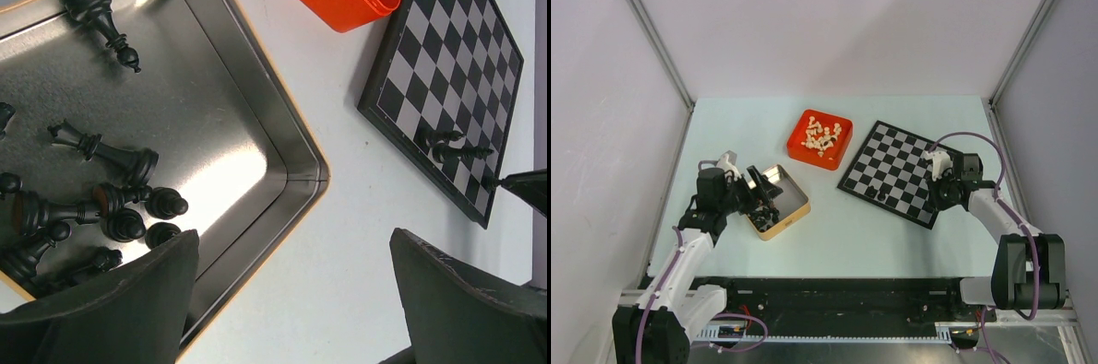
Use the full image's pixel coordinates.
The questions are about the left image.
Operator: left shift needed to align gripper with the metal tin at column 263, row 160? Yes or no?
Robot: Yes.
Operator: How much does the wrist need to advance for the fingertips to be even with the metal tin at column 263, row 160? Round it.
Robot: About 12 centimeters.
